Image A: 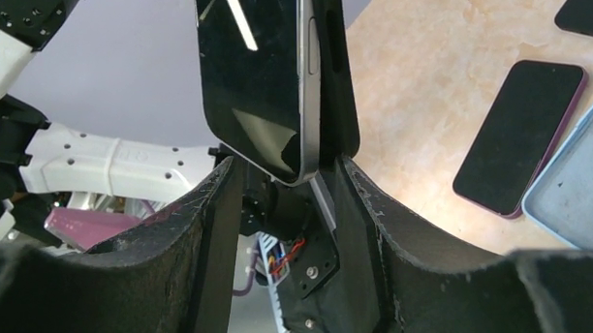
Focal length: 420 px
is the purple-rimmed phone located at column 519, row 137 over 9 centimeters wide No.
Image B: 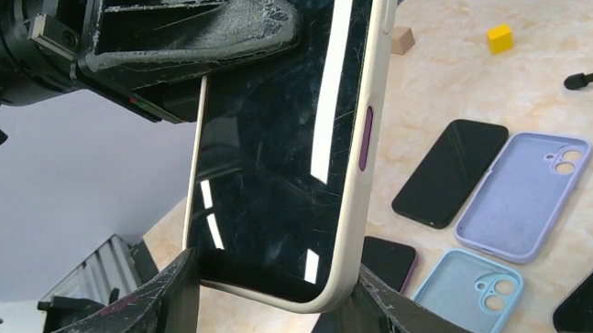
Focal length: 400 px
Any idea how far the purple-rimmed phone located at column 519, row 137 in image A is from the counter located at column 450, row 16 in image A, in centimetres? The distance is about 21.1 centimeters.
